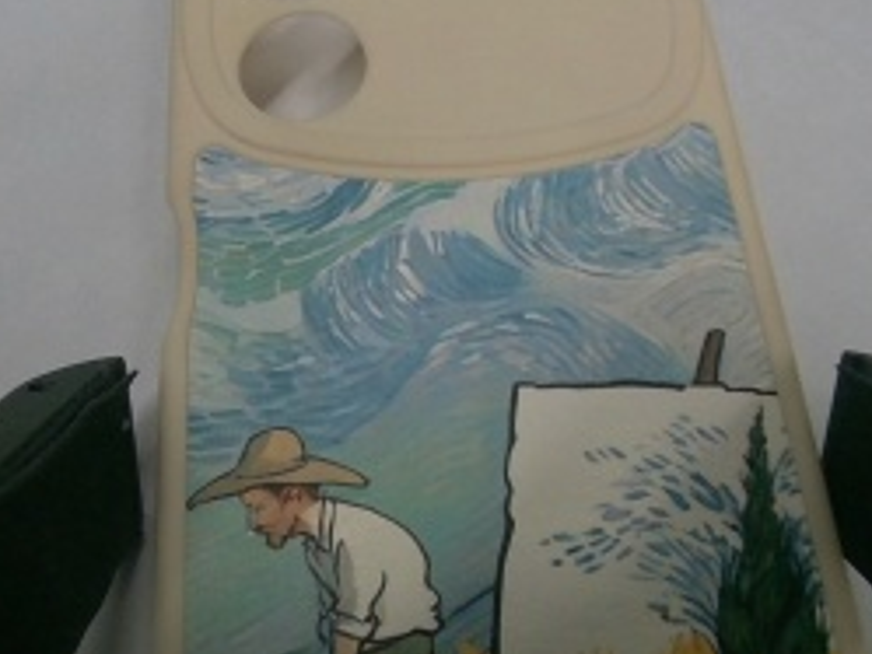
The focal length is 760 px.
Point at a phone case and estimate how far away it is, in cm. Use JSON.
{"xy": [502, 564], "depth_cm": 8.5}
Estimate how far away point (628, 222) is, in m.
0.100
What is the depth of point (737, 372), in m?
0.094
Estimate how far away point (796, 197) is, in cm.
11.8
